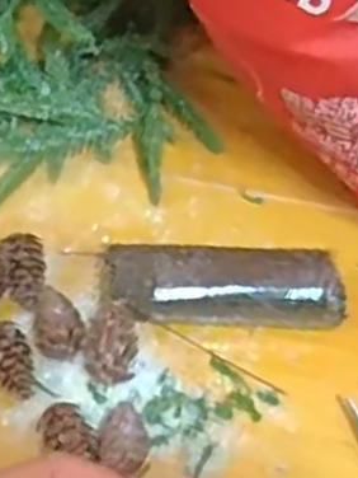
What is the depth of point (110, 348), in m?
0.39
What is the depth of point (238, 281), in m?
0.41
